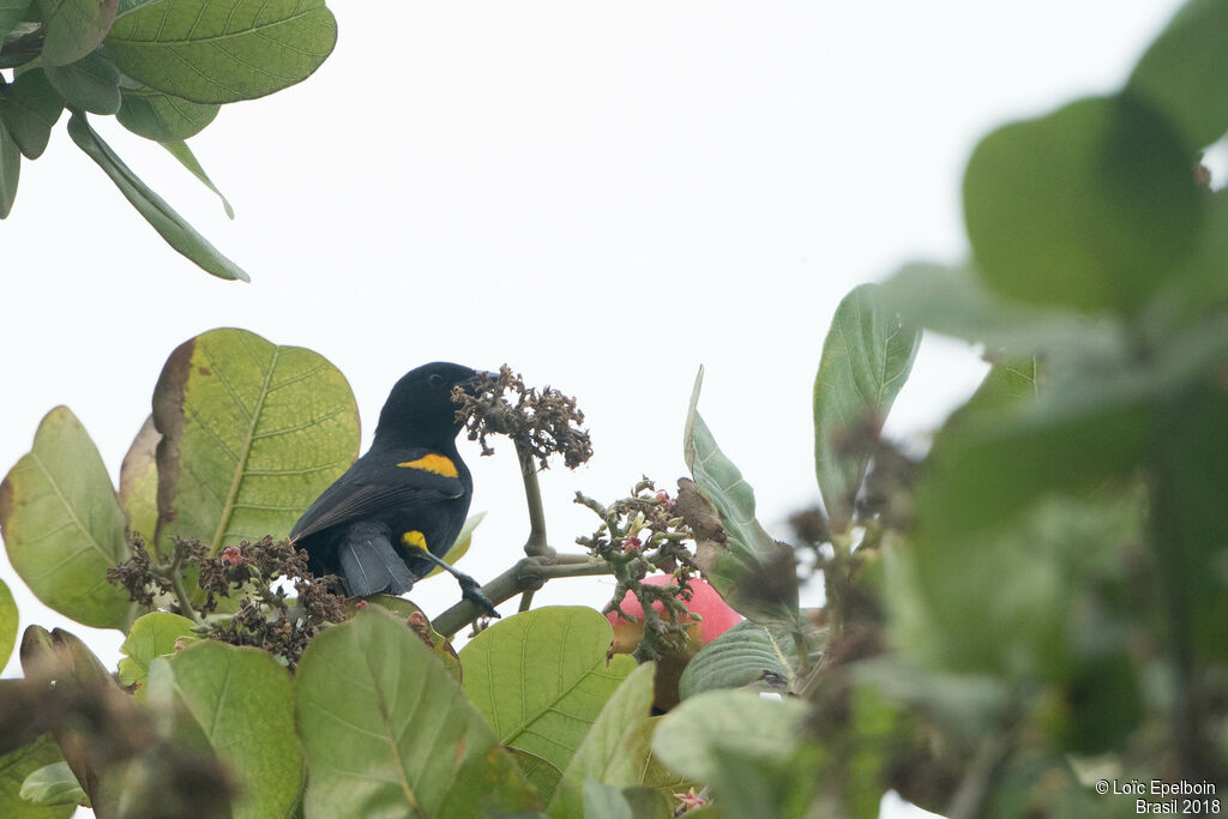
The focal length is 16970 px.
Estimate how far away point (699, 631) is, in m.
9.518
